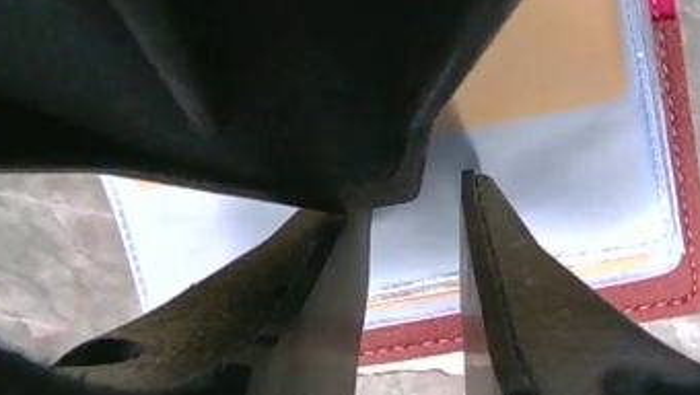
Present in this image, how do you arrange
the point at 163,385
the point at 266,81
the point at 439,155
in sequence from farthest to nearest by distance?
the point at 439,155
the point at 266,81
the point at 163,385

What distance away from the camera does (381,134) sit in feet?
0.319

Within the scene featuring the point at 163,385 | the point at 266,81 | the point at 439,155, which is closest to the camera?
the point at 163,385

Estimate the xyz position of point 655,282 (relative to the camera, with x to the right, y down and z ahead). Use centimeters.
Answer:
(5.7, 1.6, 16.2)

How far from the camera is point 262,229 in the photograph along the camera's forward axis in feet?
0.531

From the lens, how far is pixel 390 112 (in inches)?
3.65

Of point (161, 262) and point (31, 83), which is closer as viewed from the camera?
point (31, 83)

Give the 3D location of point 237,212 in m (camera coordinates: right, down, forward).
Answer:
(-0.019, 0.002, 0.160)

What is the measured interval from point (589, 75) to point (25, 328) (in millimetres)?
127

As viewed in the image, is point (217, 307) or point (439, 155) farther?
point (439, 155)

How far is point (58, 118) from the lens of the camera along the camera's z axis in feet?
0.279

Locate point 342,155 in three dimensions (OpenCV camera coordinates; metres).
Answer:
(-0.001, -0.005, 0.101)

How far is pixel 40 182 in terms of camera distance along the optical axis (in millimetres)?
176

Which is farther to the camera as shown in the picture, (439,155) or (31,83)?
(439,155)

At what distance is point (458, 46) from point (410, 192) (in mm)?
49

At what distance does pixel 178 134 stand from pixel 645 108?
86 millimetres

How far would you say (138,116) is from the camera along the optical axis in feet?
0.284

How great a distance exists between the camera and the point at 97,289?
187mm

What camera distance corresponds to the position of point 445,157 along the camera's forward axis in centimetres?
14.9

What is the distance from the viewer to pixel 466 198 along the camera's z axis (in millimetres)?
129

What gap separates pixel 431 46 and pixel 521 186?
0.084m
